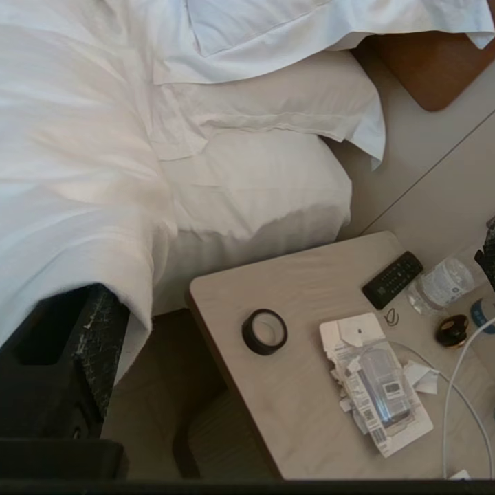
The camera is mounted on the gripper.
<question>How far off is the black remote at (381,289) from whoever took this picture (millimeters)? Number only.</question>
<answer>732</answer>
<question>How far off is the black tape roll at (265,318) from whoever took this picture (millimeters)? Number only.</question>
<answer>570</answer>
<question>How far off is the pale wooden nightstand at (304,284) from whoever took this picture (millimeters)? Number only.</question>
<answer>661</answer>
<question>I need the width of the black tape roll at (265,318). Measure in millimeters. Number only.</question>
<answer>55</answer>
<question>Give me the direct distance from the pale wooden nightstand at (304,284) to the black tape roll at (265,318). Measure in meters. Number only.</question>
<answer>0.112</answer>
